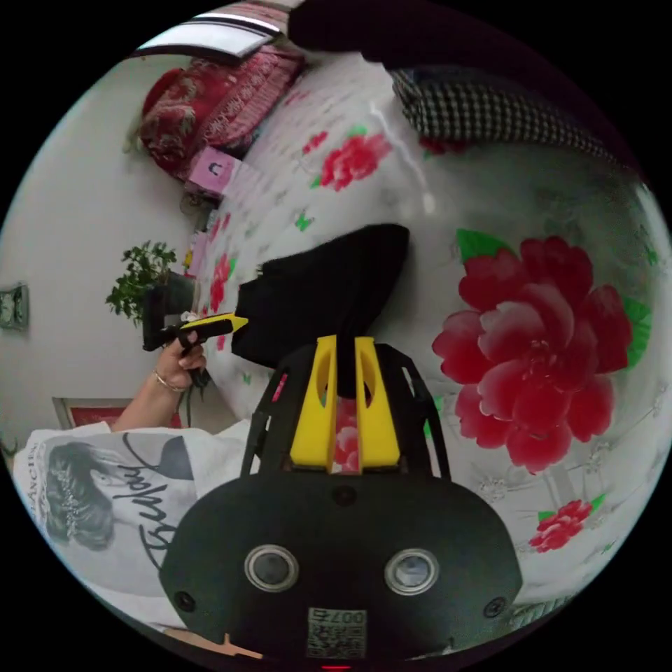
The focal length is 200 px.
- front-most of the point at (414,252), the point at (228,374): point at (414,252)
- viewer distance to the point at (379,209) (centimeters): 21
- farther target (the point at (279,249), the point at (358,219)): point at (279,249)
- the point at (489,380) depth value (centimeters): 14
- depth reading for the point at (278,250) (centimeters): 34
- Euclidean the point at (379,209)–the point at (414,252) (centimeters): 8
- point-to-point distance the point at (489,380)–the point at (279,249) (centimeters): 38
- range the point at (278,250) to the point at (228,374) (centimeters): 33
